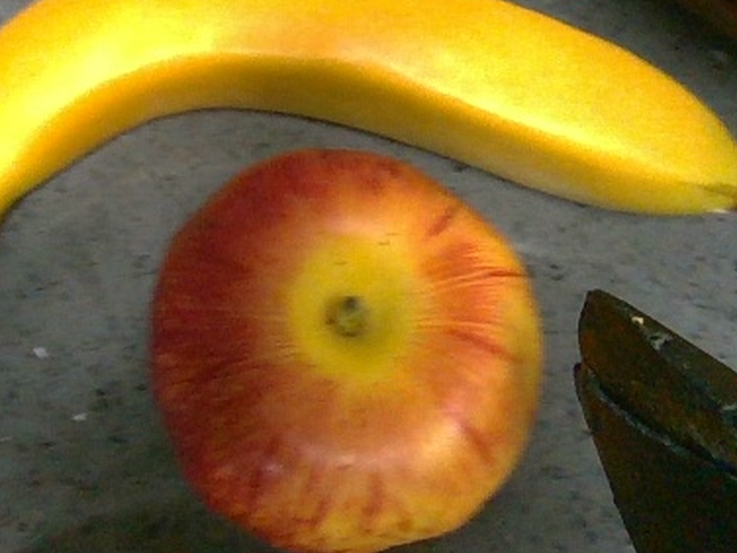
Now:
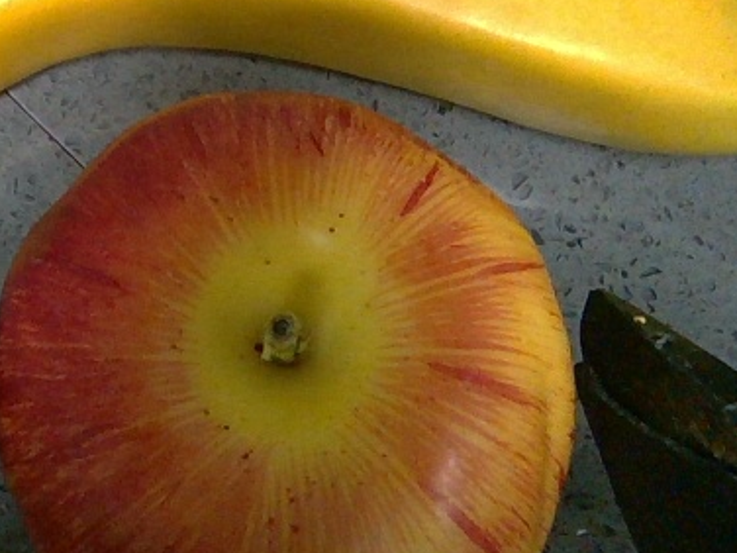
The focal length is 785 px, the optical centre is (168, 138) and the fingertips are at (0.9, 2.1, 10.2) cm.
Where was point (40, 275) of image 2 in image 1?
[191, 263]
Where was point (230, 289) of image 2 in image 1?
[317, 278]
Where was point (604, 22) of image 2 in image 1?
[581, 111]
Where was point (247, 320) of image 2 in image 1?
[328, 299]
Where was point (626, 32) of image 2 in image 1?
[598, 119]
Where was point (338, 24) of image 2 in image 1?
[381, 100]
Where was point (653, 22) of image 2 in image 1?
[619, 113]
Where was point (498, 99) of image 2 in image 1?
[502, 163]
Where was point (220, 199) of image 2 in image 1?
[310, 219]
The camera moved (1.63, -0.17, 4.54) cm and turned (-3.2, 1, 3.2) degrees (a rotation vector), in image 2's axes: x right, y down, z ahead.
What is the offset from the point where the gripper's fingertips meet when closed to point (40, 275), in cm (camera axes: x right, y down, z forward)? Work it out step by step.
Same point in image 1: (191, 263)
Lens distortion: small
Without the rotation = (191, 263) rotated by (3.2, -1, -3.2) degrees = (183, 217)
Disparity in x = 183 - 40 = 143 px
Pixels from centre = 183 - 168 = 15 px
Depth = (focal length × move right - pixels from centre × move ahead) / disparity = (785 × 1.63 - 15 × 4.54) / 143 = (1279.55 - 68.1) / 143 = 1211.45 / 143 = 8.5 cm
Right of the camera = (x - centre x) × depth / focal length = (40 - 168) × 8.5 / 785 = -1.4 cm
Down from the camera = (y - centre y) × depth / focal length = (275 - 138) × 8.5 / 785 = 1.5 cm
From the fingertips = (right, down, depth) - fingertips = (-1.4, 1.5, 8.5) - (0.9, 2.1, 10.2) = (-2.3, -0.6, -1.7) cm
If I closed now, would that point be between the fingertips? maybe
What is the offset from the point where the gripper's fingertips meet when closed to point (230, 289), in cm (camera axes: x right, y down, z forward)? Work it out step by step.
Same point in image 1: (317, 278)
Lens distortion: small
Without the rotation = (317, 278) rotated by (3.2, -1, -3.2) degrees = (308, 225)
Disparity in x = 308 - 230 = 78 px
Pixels from centre = 308 - 168 = 140 px
Depth = (focal length × move right - pixels from centre × move ahead) / disparity = (785 × 1.63 - 140 × 4.54) / 78 = (1279.55 - 635.6) / 78 = 643.95 / 78 = 8.3 cm
Right of the camera = (x - centre x) × depth / focal length = (230 - 168) × 8.3 / 785 = 0.7 cm
Down from the camera = (y - centre y) × depth / focal length = (289 - 138) × 8.3 / 785 = 1.6 cm
From the fingertips = (right, down, depth) - fingertips = (0.7, 1.6, 8.3) - (0.9, 2.1, 10.2) = (-0.2, -0.5, -1.9) cm
If I closed now, would that point be between the fingertips? maybe
